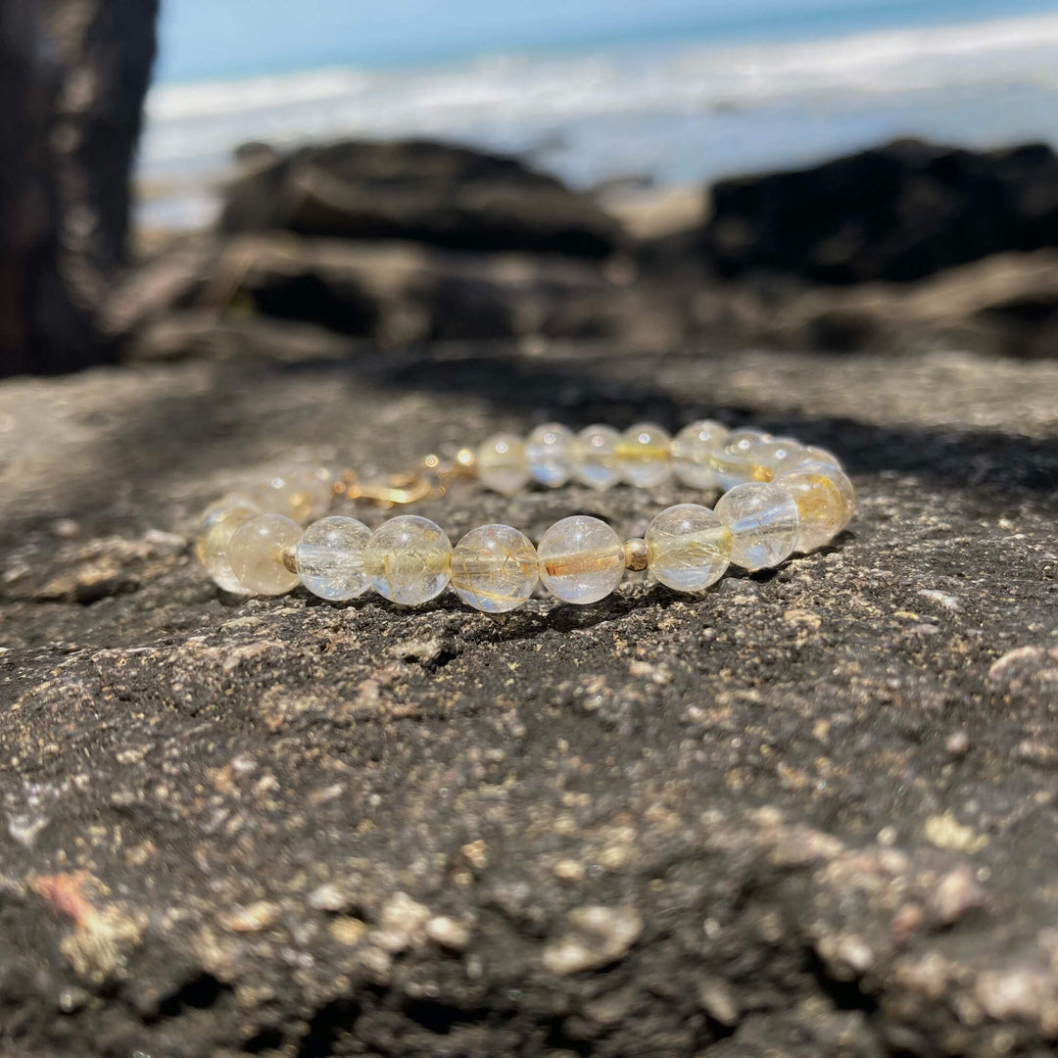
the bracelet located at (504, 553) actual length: 6 centimetres
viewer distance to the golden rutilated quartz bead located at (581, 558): 14 centimetres
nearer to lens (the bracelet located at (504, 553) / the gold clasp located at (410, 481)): The bracelet
